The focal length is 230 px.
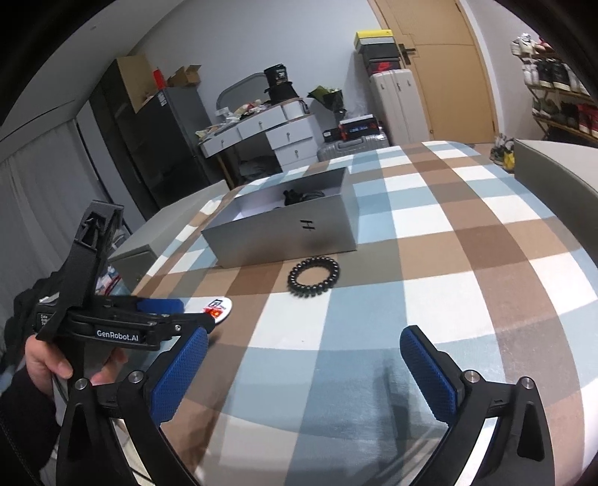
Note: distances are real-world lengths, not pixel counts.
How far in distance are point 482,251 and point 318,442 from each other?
0.670 ft

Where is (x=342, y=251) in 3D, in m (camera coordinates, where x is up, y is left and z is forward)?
(0.009, -0.040, 0.242)

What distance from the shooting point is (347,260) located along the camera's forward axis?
23.1 centimetres

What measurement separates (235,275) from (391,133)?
1.539m

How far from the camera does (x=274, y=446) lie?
0.108 meters

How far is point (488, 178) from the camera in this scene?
0.256 m

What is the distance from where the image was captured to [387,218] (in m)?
0.265

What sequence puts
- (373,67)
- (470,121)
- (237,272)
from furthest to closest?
1. (470,121)
2. (373,67)
3. (237,272)

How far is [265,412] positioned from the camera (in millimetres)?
130

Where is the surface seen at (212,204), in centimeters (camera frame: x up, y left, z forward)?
(16.1, 26.9, 62.2)

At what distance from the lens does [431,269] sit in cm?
17.9

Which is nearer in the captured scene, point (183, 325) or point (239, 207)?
point (183, 325)

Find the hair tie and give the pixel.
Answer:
(314, 277)

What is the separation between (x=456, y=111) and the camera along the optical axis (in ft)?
4.706

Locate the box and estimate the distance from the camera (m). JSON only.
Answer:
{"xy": [284, 238], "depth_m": 0.248}

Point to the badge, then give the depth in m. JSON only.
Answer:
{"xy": [218, 308], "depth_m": 0.230}

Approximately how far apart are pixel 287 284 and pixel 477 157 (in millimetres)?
430

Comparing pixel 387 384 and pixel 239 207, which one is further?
pixel 239 207

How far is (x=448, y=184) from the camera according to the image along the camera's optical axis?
0.281 meters

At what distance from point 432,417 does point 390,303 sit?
3.75 inches
